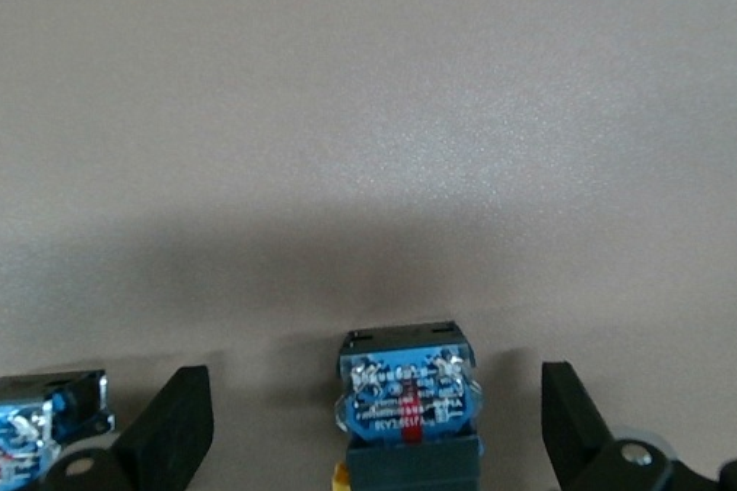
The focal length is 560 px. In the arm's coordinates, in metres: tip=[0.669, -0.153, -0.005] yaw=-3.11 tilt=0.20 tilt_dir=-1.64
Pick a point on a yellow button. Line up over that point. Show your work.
Yellow button: pixel (342, 483)
Going straight down, the gripper lands at: (376, 373)
Offset right in the picture ≈ -0.008 m
Offset up in the picture ≈ -0.023 m
Picture right, in the arm's axes = (cos(yaw), sin(yaw)) = (cos(-3.11), sin(-3.11)) = (-1.000, -0.032)
Picture up, in the arm's axes = (-sin(yaw), cos(yaw)) = (0.032, -1.000)
Move = offset right × picture right + offset up × picture up = -0.008 × (-1.000, -0.032) + (-0.023) × (0.032, -1.000) = (0.007, 0.023) m
Target = tip + move = (0.669, -0.153) + (0.007, 0.023) = (0.676, -0.130) m
Distance to move = √(0.007² + 0.023²) = 0.024 m
Lined up before moving (within 0.02 m)? 0.024 ≥ 0.02, so no
